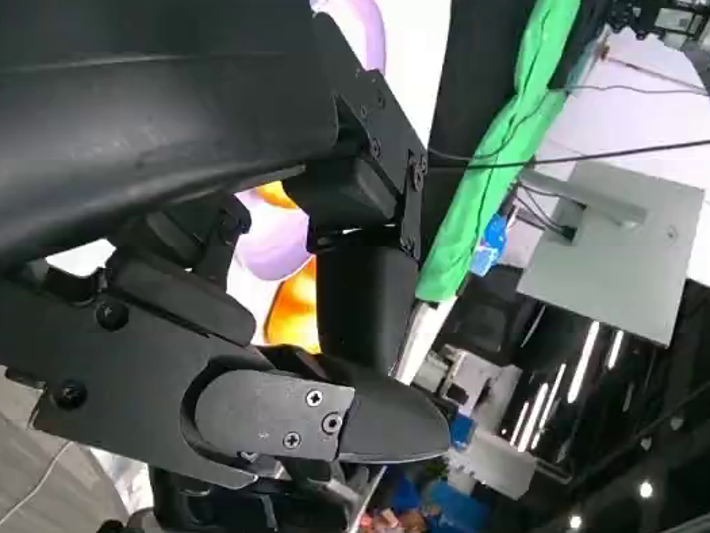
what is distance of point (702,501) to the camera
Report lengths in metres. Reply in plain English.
The depth is 3.55 metres.
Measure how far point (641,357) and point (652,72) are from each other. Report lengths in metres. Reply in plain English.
Close to 3.79 metres.
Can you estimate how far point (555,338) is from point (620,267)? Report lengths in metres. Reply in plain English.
I'd say 0.81 metres.
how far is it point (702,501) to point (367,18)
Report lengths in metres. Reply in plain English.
Roughly 4.34 metres in a straight line.
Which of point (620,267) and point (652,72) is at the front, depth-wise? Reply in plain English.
Point (620,267).
